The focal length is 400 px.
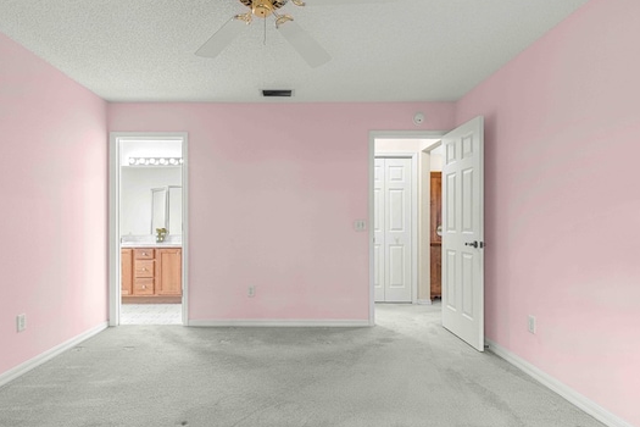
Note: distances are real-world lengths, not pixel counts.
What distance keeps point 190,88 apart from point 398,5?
217cm

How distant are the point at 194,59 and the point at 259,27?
29.5 inches

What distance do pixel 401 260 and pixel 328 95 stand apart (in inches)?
101

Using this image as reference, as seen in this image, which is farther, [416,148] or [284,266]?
[416,148]

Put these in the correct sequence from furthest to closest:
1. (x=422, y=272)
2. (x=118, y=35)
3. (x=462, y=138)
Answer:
(x=422, y=272) > (x=462, y=138) > (x=118, y=35)

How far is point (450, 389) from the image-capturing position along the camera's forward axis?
263 cm

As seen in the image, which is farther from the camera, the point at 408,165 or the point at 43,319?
the point at 408,165

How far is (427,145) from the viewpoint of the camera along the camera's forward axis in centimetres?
542

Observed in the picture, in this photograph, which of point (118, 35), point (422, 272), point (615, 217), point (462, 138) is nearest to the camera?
point (615, 217)

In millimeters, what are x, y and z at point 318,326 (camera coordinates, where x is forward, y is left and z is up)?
(4190, 18, -1182)

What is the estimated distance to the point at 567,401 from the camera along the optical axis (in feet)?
8.25

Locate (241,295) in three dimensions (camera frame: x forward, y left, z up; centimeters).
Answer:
(419, 83, -87)

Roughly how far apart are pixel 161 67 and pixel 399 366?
9.90 ft

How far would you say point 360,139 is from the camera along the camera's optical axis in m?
4.33

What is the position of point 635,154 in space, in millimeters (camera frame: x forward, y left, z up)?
(2128, -1575, 294)

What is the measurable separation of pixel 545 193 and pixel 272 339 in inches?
98.9

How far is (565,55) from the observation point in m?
2.66

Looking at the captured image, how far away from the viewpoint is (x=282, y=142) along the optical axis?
427cm

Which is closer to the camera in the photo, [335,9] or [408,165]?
[335,9]

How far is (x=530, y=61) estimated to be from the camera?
302 centimetres

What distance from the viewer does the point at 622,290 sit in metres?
2.19

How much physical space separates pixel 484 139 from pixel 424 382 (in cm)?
216

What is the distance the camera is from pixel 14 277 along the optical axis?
2715mm
